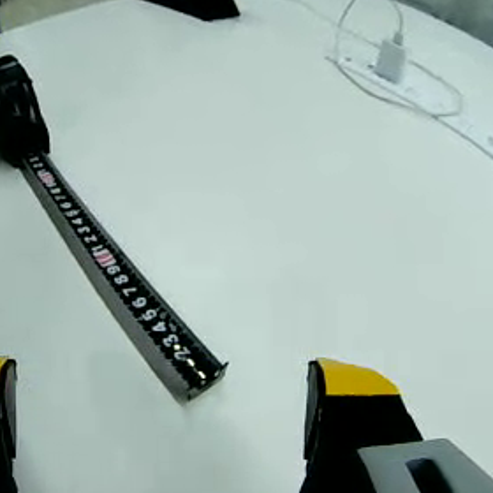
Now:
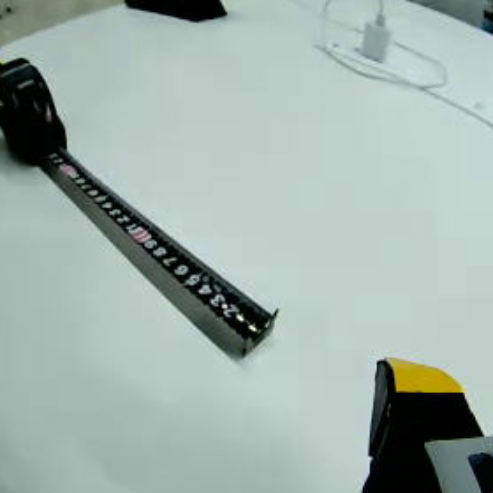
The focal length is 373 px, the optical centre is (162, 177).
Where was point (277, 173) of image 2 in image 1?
[261, 201]
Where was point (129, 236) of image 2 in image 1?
[93, 259]
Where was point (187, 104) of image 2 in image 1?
[180, 113]
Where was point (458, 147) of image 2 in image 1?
[463, 187]
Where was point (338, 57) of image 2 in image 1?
[349, 73]
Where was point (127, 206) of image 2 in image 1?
[97, 225]
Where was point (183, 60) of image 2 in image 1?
[185, 63]
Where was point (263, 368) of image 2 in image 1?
[207, 415]
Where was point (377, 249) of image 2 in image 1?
[355, 298]
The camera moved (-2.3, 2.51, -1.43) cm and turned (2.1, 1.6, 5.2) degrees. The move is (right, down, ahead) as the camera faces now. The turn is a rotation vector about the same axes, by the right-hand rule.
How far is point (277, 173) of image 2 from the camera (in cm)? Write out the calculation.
In image 1: (261, 201)
Lens distortion: small
Corrected for the turn = (261, 201) rotated by (-2.1, -1.6, -5.2) degrees = (253, 206)
Shift in y = 206 - 173 = 33 px
Pixels from centre = 206 - 177 = 29 px
Depth = (focal length * move down - pixels from centre * move ahead) / shift = (373 * 2.51 - 29 * (-1.43)) / 33 = (936.23 - (-41.47)) / 33 = 977.7 / 33 = 29.6 cm
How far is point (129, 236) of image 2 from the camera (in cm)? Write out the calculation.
In image 1: (93, 259)
Lens distortion: small
Corrected for the turn = (93, 259) rotated by (-2.1, -1.6, -5.2) degrees = (90, 280)
Shift in y = 280 - 236 = 44 px
Pixels from centre = 280 - 177 = 103 px
Depth = (focal length * move down - pixels from centre * move ahead) / shift = (373 * 2.51 - 103 * (-1.43)) / 44 = (936.23 - (-147.29)) / 44 = 1083.52 / 44 = 24.6 cm
